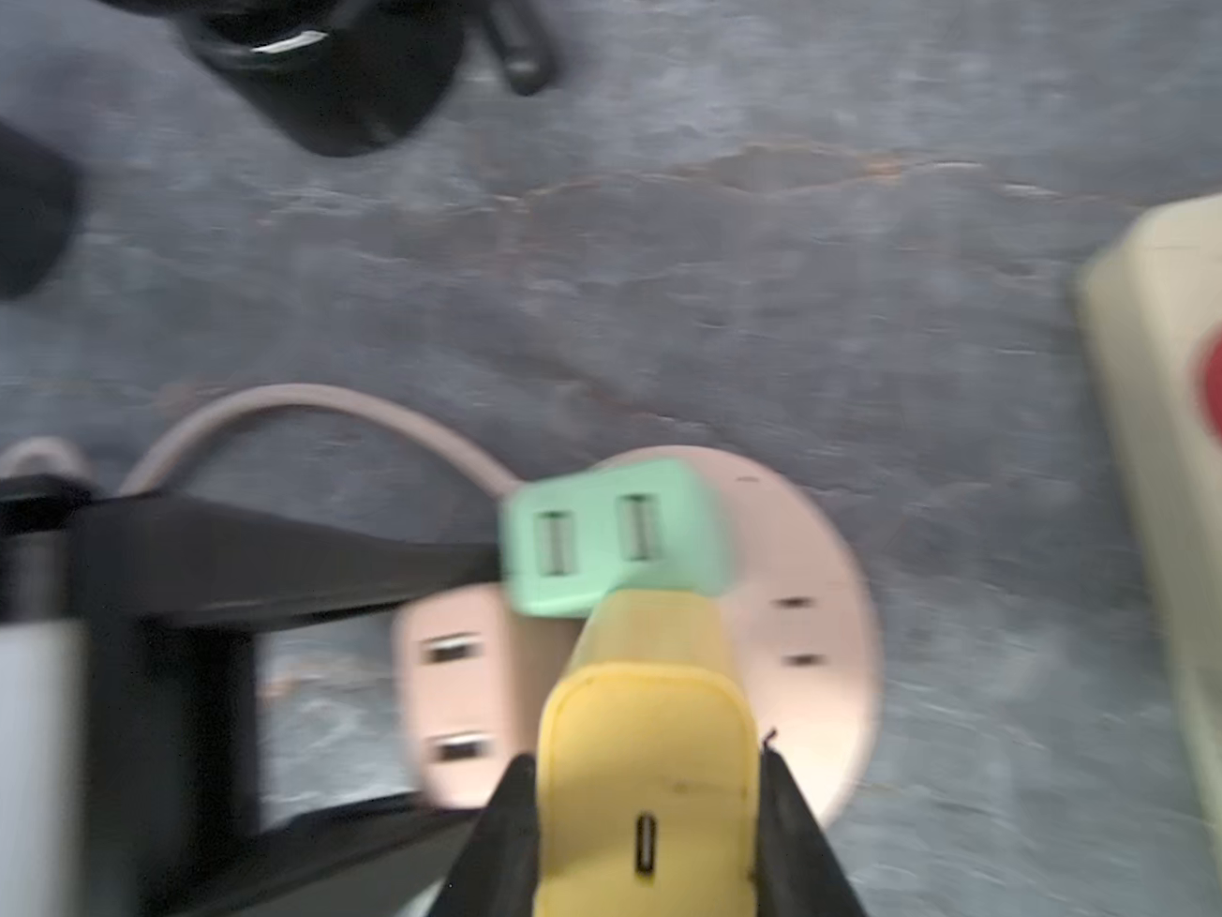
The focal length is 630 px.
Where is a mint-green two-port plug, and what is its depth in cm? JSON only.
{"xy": [608, 529], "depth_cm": 13.5}
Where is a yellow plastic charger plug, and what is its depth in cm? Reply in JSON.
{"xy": [646, 736], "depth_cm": 8.0}
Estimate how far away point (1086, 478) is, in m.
0.181
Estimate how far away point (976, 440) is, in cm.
18.8
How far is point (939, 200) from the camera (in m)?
0.201
